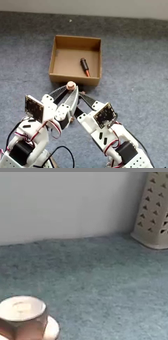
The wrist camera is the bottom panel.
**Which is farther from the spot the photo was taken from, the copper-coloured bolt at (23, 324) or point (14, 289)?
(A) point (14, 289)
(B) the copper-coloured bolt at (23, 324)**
(A)

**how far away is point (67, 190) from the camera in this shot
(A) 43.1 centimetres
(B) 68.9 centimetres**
(B)

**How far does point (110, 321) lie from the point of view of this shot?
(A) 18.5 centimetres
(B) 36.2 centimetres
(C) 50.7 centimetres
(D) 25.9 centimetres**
(C)

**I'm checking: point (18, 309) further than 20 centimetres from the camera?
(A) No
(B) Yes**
(A)

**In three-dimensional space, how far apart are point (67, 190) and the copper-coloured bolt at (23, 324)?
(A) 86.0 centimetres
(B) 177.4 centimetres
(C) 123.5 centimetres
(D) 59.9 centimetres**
(D)

